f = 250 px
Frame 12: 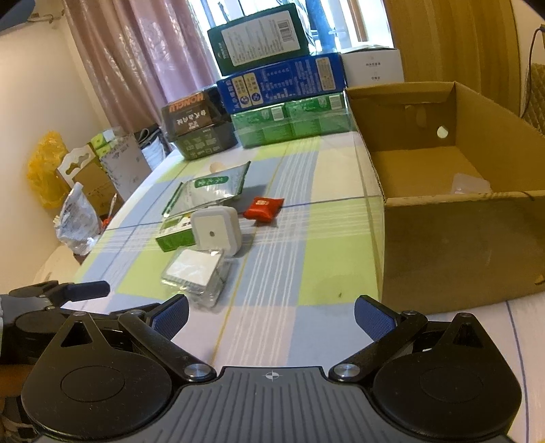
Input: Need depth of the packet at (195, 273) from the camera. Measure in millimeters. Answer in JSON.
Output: {"result_mm": 280}
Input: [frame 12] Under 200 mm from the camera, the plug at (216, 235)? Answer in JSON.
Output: {"result": false}
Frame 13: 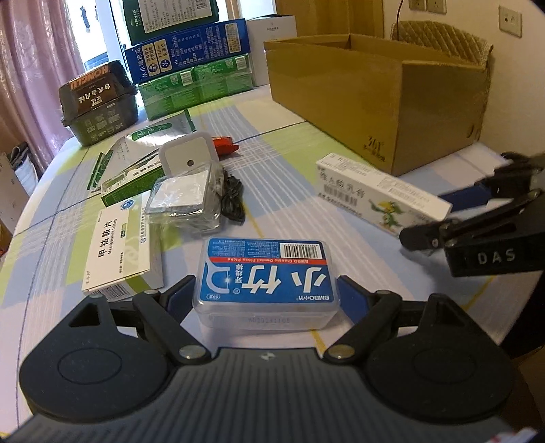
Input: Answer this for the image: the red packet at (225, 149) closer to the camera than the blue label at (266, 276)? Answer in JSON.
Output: {"result": false}
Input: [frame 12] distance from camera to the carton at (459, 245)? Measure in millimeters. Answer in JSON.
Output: {"result_mm": 135}
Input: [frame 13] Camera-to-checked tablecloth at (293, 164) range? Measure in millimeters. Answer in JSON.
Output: {"result_mm": 309}
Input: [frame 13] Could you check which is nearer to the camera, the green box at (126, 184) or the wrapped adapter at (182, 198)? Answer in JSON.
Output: {"result": "wrapped adapter"}
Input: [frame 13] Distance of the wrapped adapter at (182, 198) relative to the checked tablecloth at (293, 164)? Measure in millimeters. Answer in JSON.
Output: {"result_mm": 146}
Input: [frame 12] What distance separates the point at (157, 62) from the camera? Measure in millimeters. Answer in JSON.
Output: {"result_mm": 1270}
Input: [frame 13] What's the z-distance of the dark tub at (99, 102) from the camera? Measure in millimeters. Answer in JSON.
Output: {"result_mm": 439}
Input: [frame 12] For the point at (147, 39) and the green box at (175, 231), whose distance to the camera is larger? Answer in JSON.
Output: {"result": "point at (147, 39)"}
